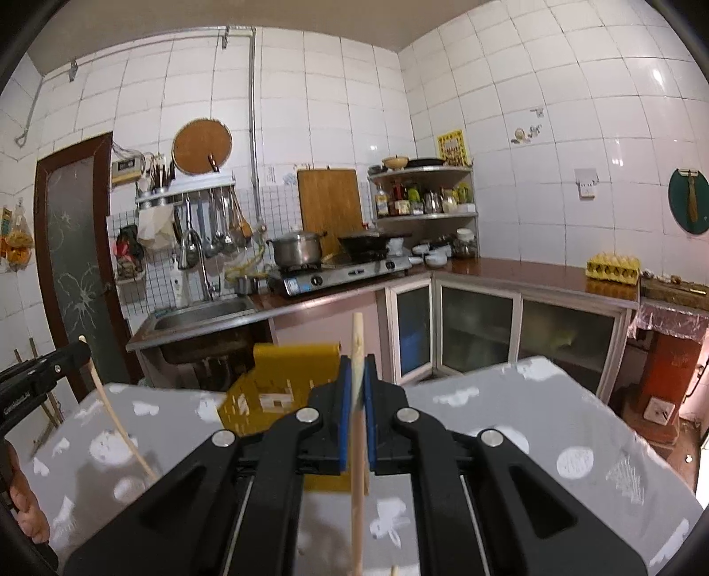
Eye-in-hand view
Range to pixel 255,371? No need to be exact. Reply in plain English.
Roughly 0.3 m.
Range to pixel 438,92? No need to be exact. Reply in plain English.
Roughly 1.7 m.
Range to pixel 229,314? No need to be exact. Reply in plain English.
Roughly 1.0 m.
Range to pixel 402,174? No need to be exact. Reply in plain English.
Roughly 1.7 m.
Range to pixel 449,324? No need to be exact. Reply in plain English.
Roughly 1.5 m.
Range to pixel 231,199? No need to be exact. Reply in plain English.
Roughly 1.4 m.
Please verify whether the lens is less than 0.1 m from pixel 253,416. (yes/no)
No
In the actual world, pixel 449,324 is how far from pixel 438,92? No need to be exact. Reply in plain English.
I'd say 1.8 m.
